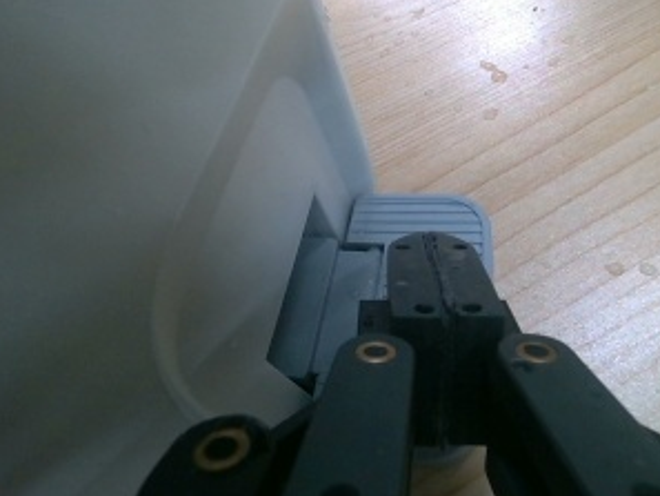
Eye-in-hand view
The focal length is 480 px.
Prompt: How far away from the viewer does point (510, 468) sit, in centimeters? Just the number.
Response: 6.6

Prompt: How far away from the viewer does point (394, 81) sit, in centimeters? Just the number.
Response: 17.8

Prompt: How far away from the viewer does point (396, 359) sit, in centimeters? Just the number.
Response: 6.8

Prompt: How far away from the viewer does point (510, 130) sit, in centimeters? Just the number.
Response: 14.9

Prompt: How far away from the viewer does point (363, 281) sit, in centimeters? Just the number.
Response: 11.3

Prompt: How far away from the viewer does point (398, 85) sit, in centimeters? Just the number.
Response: 17.6

